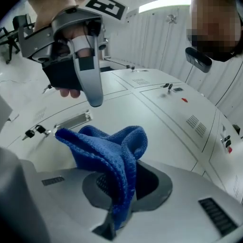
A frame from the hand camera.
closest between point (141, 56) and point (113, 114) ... point (113, 114)
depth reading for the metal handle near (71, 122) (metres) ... 0.163
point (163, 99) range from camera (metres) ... 0.218
